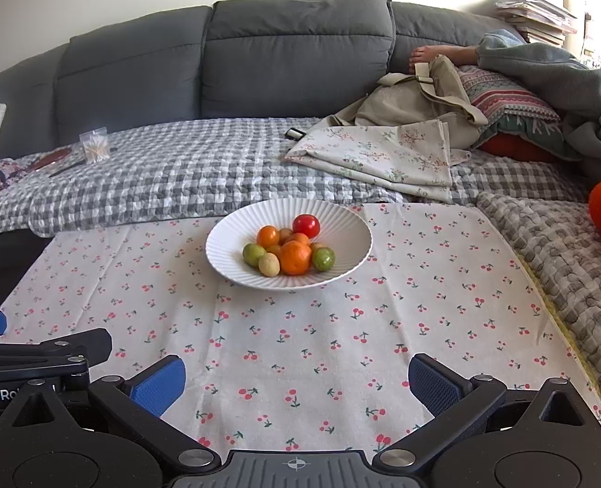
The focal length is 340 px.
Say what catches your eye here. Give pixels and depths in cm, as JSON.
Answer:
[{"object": "cherry-print tablecloth", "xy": [413, 288], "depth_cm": 41.1}, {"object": "white ribbed bowl", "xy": [228, 237], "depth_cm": 46.7}]

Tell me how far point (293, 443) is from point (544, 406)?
0.238 m

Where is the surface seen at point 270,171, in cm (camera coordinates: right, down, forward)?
(-5.2, -12.8, 60.1)

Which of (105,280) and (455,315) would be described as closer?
(455,315)

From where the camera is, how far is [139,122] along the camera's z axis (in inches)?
38.54

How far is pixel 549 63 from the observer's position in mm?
531

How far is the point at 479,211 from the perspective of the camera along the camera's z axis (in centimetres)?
52.7

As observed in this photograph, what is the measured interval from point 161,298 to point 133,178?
30.2 centimetres

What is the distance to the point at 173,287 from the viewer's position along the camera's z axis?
0.425m

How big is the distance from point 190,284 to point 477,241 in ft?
1.342

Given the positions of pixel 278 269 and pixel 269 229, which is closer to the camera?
pixel 278 269

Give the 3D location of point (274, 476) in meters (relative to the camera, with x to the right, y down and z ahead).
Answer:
(-0.004, 0.040, 0.049)

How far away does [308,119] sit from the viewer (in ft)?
3.091

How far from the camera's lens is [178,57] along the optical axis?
3.095ft

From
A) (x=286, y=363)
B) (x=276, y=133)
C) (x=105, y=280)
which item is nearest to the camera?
(x=286, y=363)

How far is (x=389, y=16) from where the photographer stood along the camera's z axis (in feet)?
2.967

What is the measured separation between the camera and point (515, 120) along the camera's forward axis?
60.3 centimetres

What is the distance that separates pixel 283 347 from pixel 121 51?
1.153m
